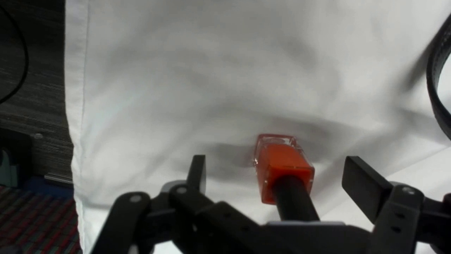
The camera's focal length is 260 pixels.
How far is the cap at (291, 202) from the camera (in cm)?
13.4
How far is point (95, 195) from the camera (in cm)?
19.3
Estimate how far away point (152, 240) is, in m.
0.112
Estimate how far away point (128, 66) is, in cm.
15.6
